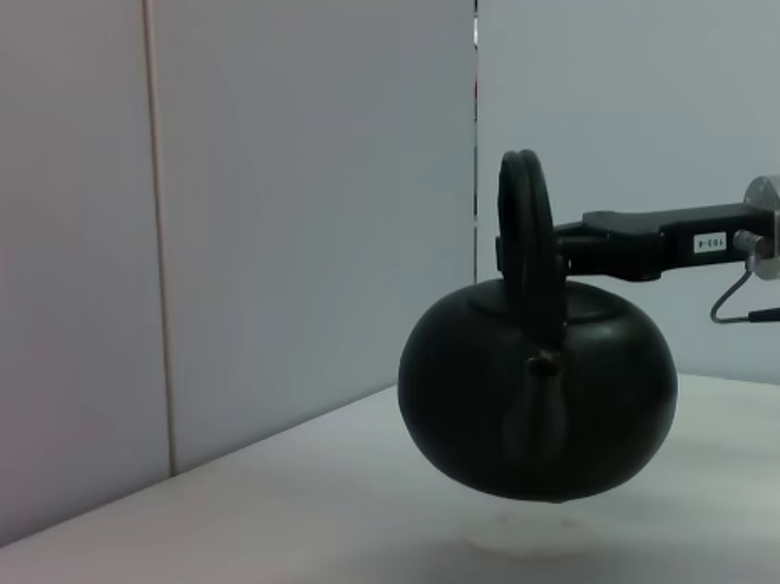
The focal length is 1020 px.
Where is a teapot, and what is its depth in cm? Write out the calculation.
Location: (538, 380)
Edges: (452, 295), (673, 410)
Size in the image = √((673 - 452)² + (410 - 295)²) = 249 px
Actual size ≈ 11.4 cm
Depth = focal length · actual size / size in the image = 1020 · 11.4 / 249 = 46.7 cm
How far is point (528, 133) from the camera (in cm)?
95.2
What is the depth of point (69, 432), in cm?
58.9
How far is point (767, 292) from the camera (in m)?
0.879
